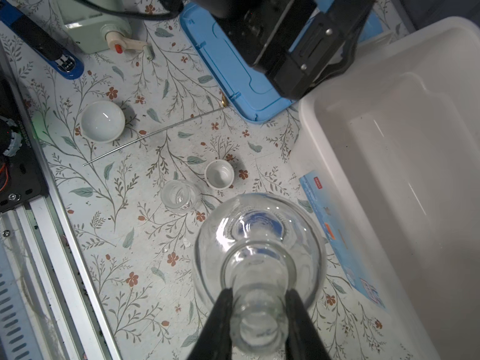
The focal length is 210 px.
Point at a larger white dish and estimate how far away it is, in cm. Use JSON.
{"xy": [102, 120], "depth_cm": 33.2}
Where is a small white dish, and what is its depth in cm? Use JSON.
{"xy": [220, 173], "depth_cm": 35.0}
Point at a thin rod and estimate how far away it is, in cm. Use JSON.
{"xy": [153, 134], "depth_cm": 35.2}
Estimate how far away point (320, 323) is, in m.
0.340
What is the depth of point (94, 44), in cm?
34.2
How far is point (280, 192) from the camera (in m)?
0.362
